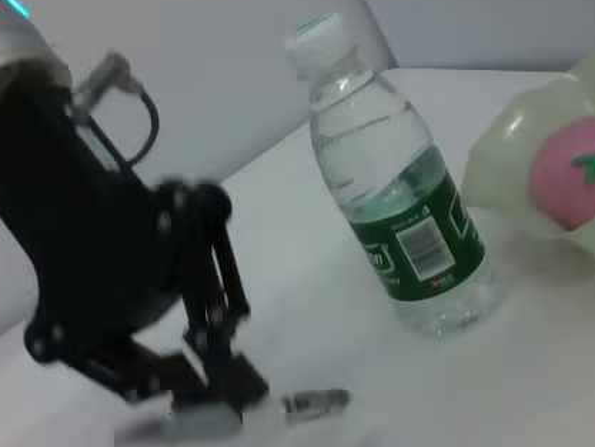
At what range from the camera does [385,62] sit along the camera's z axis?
92.4cm

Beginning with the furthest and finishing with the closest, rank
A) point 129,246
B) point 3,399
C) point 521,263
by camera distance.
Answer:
1. point 3,399
2. point 521,263
3. point 129,246

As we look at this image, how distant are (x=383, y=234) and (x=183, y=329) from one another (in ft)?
0.814

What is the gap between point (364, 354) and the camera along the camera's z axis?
0.490 meters

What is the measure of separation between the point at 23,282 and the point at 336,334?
0.417 meters

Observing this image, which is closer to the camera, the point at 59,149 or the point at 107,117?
the point at 59,149

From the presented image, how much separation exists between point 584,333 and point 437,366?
0.250ft

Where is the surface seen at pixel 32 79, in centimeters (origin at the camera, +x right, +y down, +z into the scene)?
(-9.7, -5.2, 32.0)

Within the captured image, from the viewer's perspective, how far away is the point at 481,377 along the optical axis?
42.2 centimetres

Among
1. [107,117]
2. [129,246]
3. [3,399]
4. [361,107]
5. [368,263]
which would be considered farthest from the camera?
[107,117]

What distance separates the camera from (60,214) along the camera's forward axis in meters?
0.313

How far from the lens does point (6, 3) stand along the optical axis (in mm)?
329

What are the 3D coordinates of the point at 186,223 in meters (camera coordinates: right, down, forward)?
(-0.039, 0.000, 0.300)

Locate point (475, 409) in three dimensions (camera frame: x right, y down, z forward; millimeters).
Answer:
(84, 88, 404)

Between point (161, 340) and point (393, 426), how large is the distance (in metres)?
0.259

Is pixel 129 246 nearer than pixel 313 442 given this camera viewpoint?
Yes

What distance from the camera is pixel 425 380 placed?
17.37 inches

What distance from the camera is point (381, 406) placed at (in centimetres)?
44.1

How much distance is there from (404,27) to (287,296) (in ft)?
1.233

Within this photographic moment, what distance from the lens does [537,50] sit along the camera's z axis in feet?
2.347

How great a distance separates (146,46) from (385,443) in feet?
1.734

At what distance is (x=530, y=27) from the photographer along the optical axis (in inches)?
27.79

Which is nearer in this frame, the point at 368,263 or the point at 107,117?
the point at 368,263
